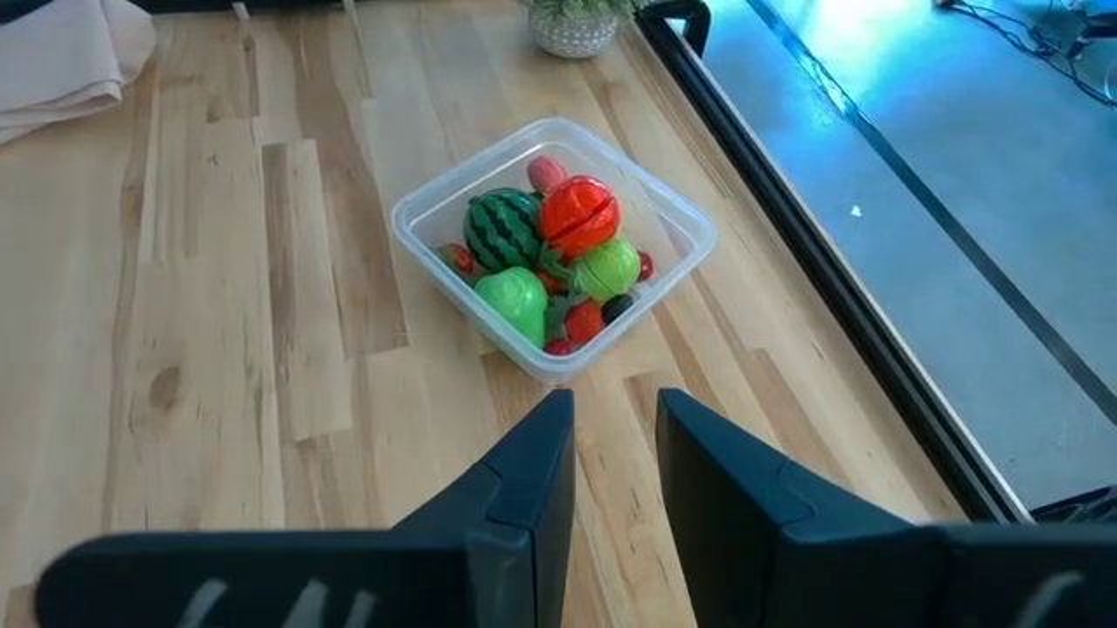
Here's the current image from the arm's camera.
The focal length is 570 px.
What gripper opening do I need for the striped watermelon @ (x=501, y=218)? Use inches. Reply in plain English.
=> Around 2.0 inches across.
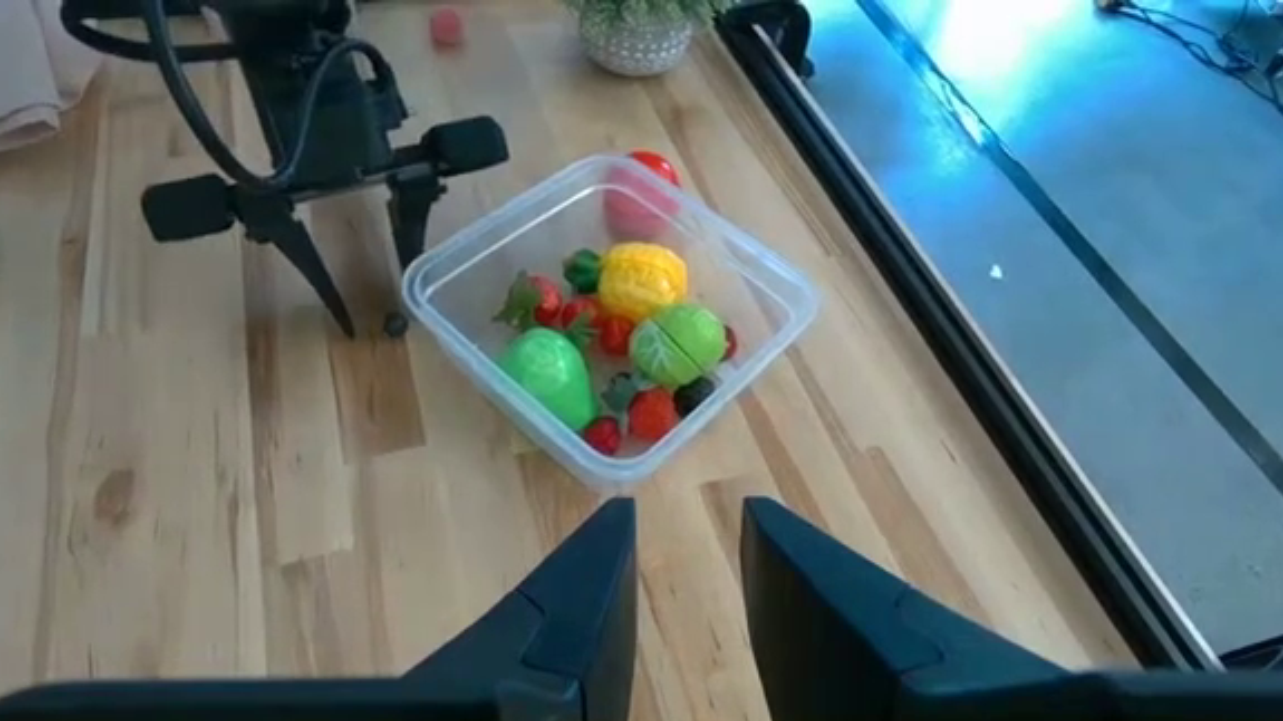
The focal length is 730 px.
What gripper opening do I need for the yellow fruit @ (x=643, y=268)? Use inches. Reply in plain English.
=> Around 2.0 inches across.
